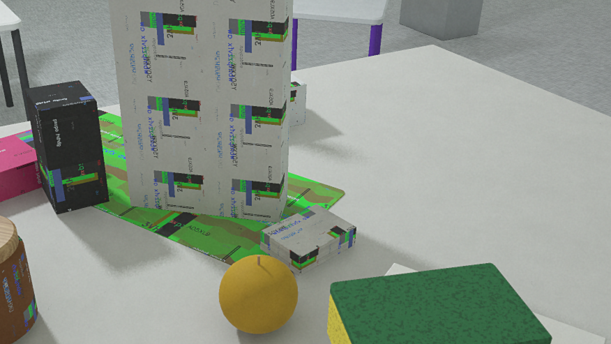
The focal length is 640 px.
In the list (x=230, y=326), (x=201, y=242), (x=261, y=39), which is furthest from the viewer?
(x=201, y=242)

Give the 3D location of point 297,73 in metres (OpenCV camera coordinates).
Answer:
(-0.016, -0.191, 1.245)

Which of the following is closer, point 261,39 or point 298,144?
point 261,39

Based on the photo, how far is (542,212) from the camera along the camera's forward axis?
2.734 feet

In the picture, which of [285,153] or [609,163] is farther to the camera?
[609,163]

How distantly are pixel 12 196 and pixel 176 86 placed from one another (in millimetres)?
274

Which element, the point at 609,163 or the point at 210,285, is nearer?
the point at 210,285

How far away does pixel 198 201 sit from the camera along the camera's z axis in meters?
0.786

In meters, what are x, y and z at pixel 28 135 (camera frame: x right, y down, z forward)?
(-0.378, -0.049, 0.875)

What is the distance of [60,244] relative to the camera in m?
0.731

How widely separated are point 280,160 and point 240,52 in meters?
0.133

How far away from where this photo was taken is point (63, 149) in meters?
0.749

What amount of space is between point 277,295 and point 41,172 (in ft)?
1.297

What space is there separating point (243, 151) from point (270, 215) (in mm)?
90

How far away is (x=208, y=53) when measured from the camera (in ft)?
2.269

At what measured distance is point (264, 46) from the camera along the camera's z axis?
0.679 metres

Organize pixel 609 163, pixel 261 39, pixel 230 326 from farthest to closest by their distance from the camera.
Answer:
1. pixel 609 163
2. pixel 261 39
3. pixel 230 326

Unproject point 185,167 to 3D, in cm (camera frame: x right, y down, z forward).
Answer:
(-14.3, -0.6, 76.5)

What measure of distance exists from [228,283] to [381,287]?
299mm

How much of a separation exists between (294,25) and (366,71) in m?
1.684

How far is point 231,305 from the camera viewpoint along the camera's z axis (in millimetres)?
587

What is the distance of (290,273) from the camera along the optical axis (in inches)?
24.01

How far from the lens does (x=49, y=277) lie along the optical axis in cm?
68.0
